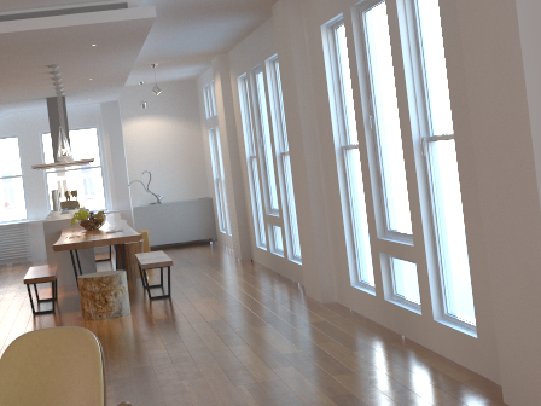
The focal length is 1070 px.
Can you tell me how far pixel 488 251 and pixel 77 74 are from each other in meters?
7.88

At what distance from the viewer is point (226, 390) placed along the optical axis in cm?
633

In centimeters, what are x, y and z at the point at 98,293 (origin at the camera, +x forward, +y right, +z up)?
(988, -160, -84)

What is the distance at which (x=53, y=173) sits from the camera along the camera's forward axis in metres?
18.1

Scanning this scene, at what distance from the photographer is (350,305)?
8.91 metres

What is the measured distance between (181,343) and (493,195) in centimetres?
356

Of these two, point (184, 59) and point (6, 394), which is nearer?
point (6, 394)

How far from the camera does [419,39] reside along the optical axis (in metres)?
6.68

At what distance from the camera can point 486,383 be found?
588 centimetres

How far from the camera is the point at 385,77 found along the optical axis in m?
7.39

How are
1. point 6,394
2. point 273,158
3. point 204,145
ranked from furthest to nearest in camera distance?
point 204,145, point 273,158, point 6,394

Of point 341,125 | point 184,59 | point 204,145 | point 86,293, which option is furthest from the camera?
point 204,145

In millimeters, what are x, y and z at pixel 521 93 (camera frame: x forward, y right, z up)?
(4749, 1085, 477)

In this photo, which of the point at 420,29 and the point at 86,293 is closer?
the point at 420,29

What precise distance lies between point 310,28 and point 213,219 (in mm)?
8714

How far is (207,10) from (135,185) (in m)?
8.34

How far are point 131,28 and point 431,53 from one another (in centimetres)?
319

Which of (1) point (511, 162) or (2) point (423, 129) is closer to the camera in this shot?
(1) point (511, 162)

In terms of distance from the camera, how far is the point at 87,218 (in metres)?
12.2

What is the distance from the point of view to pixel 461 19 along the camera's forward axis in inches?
209

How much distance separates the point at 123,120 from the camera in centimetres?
1762

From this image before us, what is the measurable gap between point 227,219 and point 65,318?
605 centimetres

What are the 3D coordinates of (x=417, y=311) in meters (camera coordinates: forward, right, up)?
(7.20, 0.96, -0.71)
